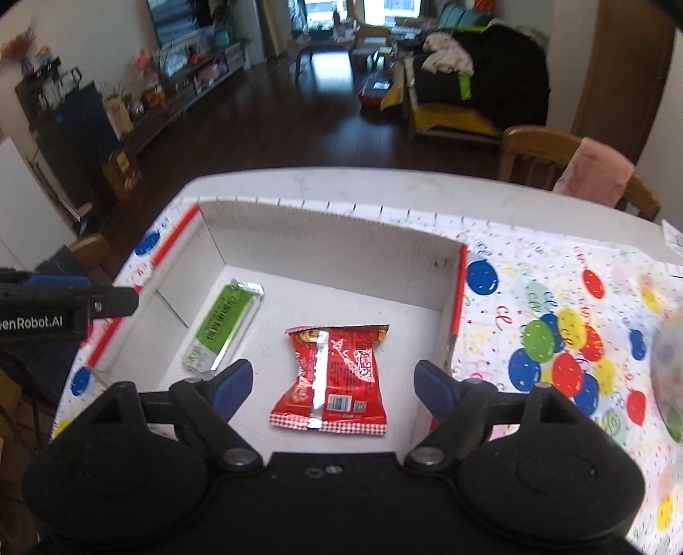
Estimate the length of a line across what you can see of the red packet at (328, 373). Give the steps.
Real size ≈ 9.6 cm
Opposite edges: (327, 431), (330, 327)
Size in the image = √((330 - 327)² + (431 - 327)²) = 104 px
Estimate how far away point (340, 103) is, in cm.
233.5
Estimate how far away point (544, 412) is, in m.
0.072
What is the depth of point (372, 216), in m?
0.429
